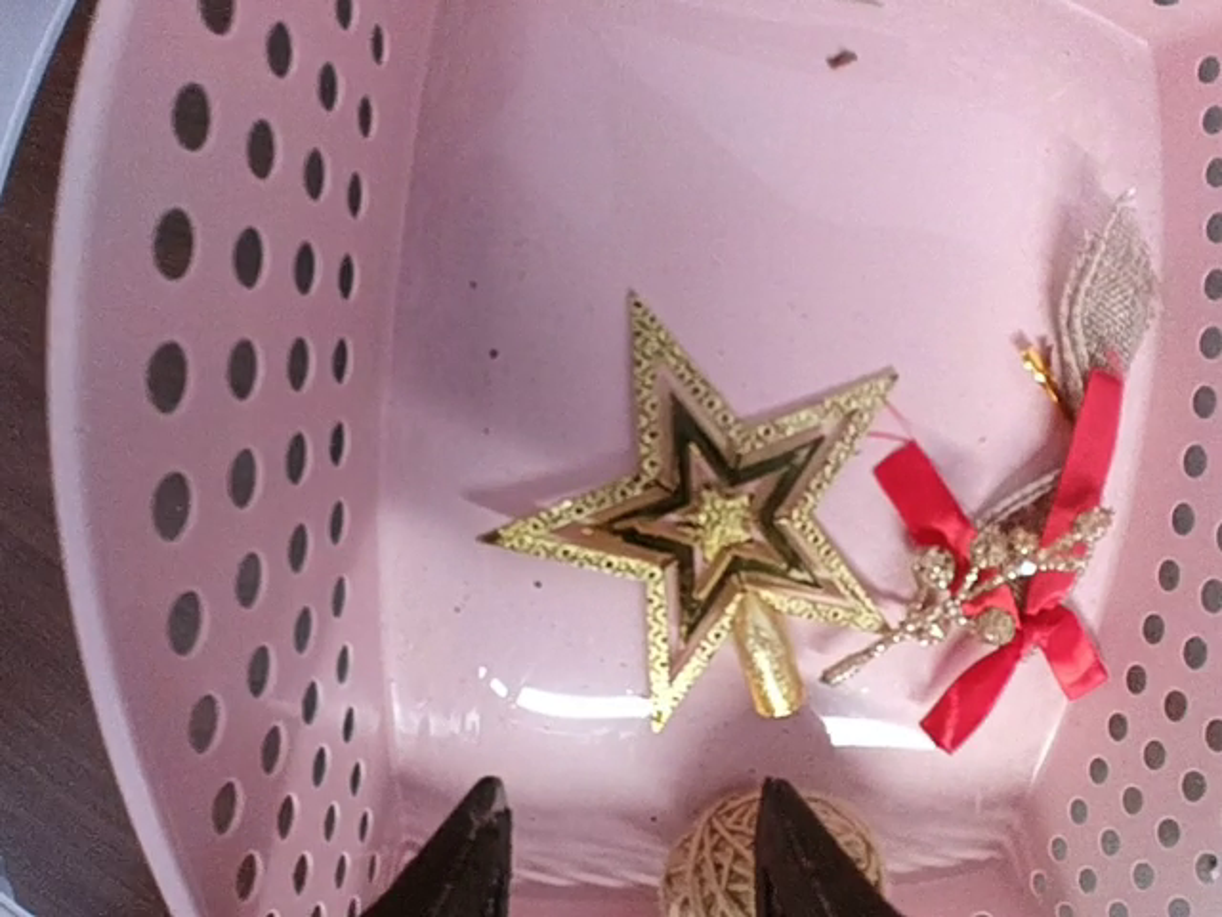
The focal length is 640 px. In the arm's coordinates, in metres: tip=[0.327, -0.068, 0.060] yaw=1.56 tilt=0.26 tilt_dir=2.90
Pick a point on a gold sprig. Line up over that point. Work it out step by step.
Gold sprig: at (1012, 575)
Going straight down, the gripper lands at: (621, 677)
Offset right in the picture ≈ 0.087 m
Offset up in the picture ≈ 0.025 m
Picture right, in the arm's axes = (cos(yaw), sin(yaw)) = (cos(1.56), sin(1.56)) = (0.011, 1.000)
Picture up, in the arm's axes = (-sin(yaw), cos(yaw)) = (-1.000, 0.011)
Move = offset right × picture right + offset up × picture up = 0.087 × (0.011, 1.000) + 0.025 × (-1.000, 0.011) = (-0.024, 0.087) m
New position = tip + move = (0.327, -0.068) + (-0.024, 0.087) = (0.303, 0.019) m
Length of the move = √((-0.024)² + 0.087²) = 0.090 m
Lined up to begin with (within 0.02 m)? 0.090 ≥ 0.02, so no
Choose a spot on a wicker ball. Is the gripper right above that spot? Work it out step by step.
Wicker ball: at (736, 866)
Going straight down, the gripper lands at: (621, 677)
Offset right in the picture ≈ 0.023 m
Offset up in the picture ≈ -0.035 m
Picture right, in the arm's axes = (cos(yaw), sin(yaw)) = (cos(1.56), sin(1.56)) = (0.011, 1.000)
Picture up, in the arm's axes = (-sin(yaw), cos(yaw)) = (-1.000, 0.011)
Move = offset right × picture right + offset up × picture up = 0.023 × (0.011, 1.000) + (-0.035) × (-1.000, 0.011) = (0.035, 0.023) m
New position = tip + move = (0.327, -0.068) + (0.035, 0.023) = (0.362, -0.045) m
Length of the move = √(0.035² + 0.023²) = 0.042 m
Lined up (within 0.02 m)? 0.042 ≥ 0.02, so no
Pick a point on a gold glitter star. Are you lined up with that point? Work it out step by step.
Gold glitter star: at (709, 512)
Going straight down, the gripper lands at: (621, 677)
Offset right in the picture ≈ 0.019 m
Offset up in the picture ≈ 0.038 m
Picture right, in the arm's axes = (cos(yaw), sin(yaw)) = (cos(1.56), sin(1.56)) = (0.011, 1.000)
Picture up, in the arm's axes = (-sin(yaw), cos(yaw)) = (-1.000, 0.011)
Move = offset right × picture right + offset up × picture up = 0.019 × (0.011, 1.000) + 0.038 × (-1.000, 0.011) = (-0.038, 0.019) m
New position = tip + move = (0.327, -0.068) + (-0.038, 0.019) = (0.289, -0.049) m
Length of the move = √((-0.038)² + 0.019²) = 0.042 m
Lined up (within 0.02 m)? 0.042 ≥ 0.02, so no
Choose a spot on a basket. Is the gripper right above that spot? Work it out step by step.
Basket: at (249, 384)
Going straight down, the gripper lands at: (621, 677)
Offset right in the picture ≈ -0.054 m
Offset up in the picture ≈ 0.067 m
Picture right, in the arm's axes = (cos(yaw), sin(yaw)) = (cos(1.56), sin(1.56)) = (0.011, 1.000)
Picture up, in the arm's axes = (-sin(yaw), cos(yaw)) = (-1.000, 0.011)
Move = offset right × picture right + offset up × picture up = -0.054 × (0.011, 1.000) + 0.067 × (-1.000, 0.011) = (-0.068, -0.053) m
New position = tip + move = (0.327, -0.068) + (-0.068, -0.053) = (0.259, -0.121) m
Length of the move = √((-0.068)² + (-0.053)²) = 0.086 m
Lined up (within 0.02 m)? 0.086 ≥ 0.02, so no
